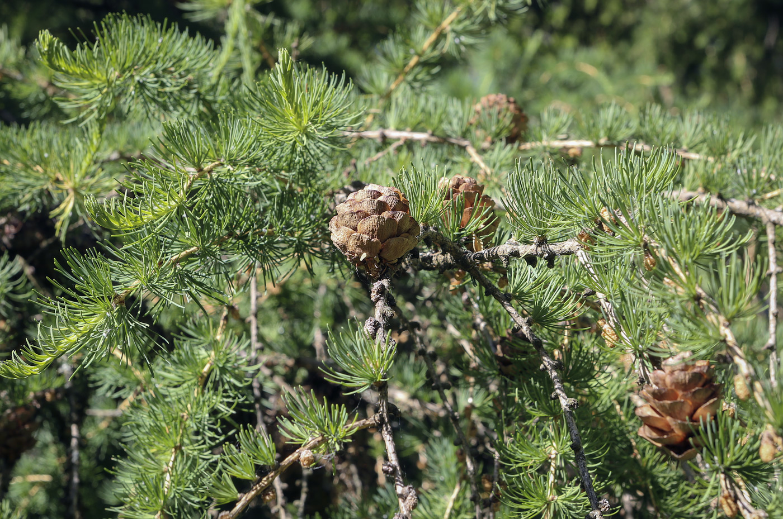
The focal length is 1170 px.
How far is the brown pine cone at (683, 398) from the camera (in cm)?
32.1
